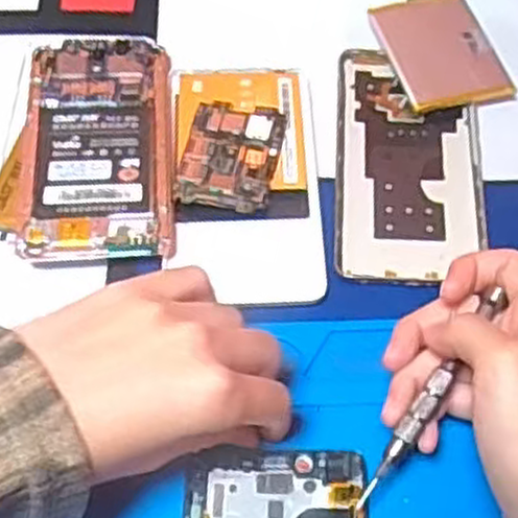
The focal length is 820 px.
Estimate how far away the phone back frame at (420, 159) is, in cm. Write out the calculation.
Edge pixels: (379, 51), (378, 281)
Actual span ≈ 11.9 cm
Span in the image = sqrt((379 - 378)^2 + (281 - 51)^2) = 230 px
Distance from the camera = focal length * actual span / span in the image = 820 * 11.9 / 230 = 42.4 cm
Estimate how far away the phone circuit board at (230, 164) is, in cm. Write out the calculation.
Edge pixels: (256, 106), (239, 213)
Actual span ≈ 5.5 cm
Span in the image = sqrt((256 - 239)^2 + (213 - 106)^2) = 108 px
Distance from the camera = focal length * actual span / span in the image = 820 * 5.5 / 108 = 41.8 cm
